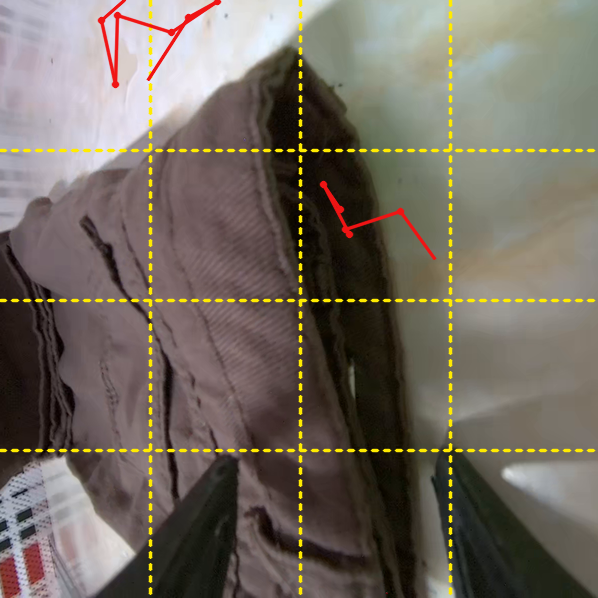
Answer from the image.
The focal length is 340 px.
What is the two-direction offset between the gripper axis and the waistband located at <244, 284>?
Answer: 2.3 centimetres left, 5.0 centimetres up
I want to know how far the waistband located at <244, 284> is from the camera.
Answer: around 8.6 centimetres
